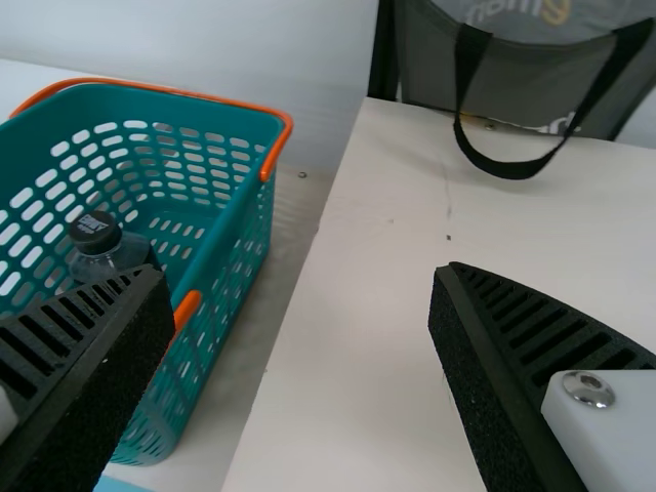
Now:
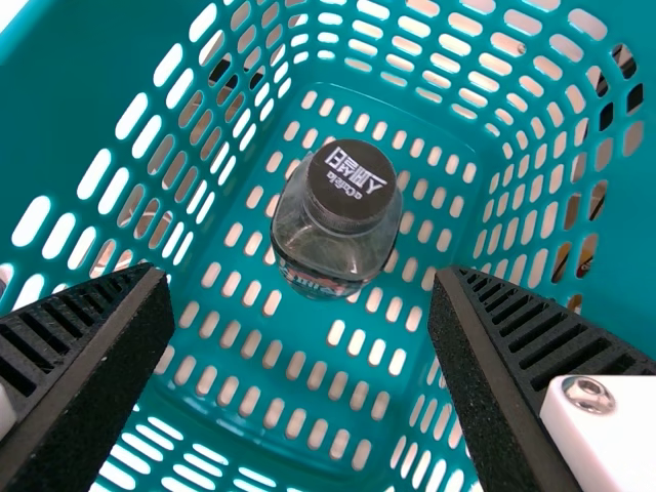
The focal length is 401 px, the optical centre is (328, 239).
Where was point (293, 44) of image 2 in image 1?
[132, 190]
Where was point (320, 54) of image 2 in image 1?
[155, 194]
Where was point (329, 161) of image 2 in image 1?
[81, 220]
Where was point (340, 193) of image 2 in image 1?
[83, 232]
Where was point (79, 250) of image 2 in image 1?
out of view
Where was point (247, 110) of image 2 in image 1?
hidden
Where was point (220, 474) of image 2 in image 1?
hidden
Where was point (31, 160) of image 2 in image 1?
out of view
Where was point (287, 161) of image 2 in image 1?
hidden
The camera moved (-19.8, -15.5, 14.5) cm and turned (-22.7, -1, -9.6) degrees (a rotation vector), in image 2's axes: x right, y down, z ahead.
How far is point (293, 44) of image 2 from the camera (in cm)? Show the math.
In image 1: (132, 190)
Lens distortion: small
Corrected for the turn = (132, 190) rotated by (22.7, 1, 9.6) degrees = (137, -27)
Parallax in x = 137 - 293 = -156 px
Pixels from centre = 137 - 328 = -191 px
Depth = (focal length · move right - pixels from centre · move ahead) / parallax = (401 · (-19.8) - (-191) · 14.5) / (-156) = (-7939.8 - (-2769.5)) / (-156) = -5170.3 / (-156) = 33.1 cm
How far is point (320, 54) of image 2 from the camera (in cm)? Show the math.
In image 1: (155, 194)
Lens distortion: small
Corrected for the turn = (155, 194) rotated by (22.7, 1, 9.6) degrees = (163, -17)
Parallax in x = 163 - 320 = -157 px
Pixels from centre = 163 - 328 = -165 px
Depth = (focal length · move right - pixels from centre · move ahead) / parallax = (401 · (-19.8) - (-165) · 14.5) / (-157) = (-7939.8 - (-2392.5)) / (-157) = -5547.3 / (-157) = 35.3 cm
